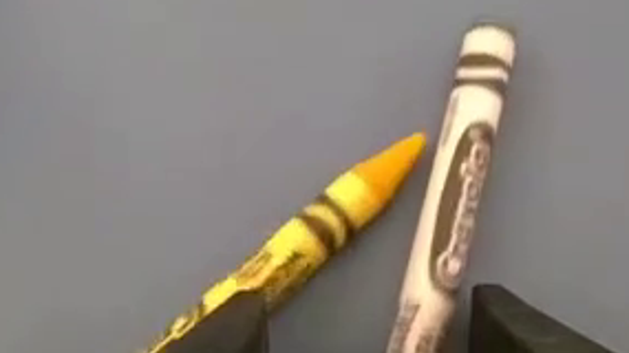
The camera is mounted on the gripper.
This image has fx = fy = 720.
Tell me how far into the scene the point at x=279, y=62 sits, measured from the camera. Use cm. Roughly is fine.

Approx. 13 cm.

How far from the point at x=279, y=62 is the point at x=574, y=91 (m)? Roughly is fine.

Approx. 0.05 m.

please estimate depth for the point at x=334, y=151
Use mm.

Approx. 123 mm.

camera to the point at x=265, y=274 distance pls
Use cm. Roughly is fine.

Approx. 11 cm.

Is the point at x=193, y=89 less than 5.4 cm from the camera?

No.

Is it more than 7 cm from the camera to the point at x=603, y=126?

Yes.

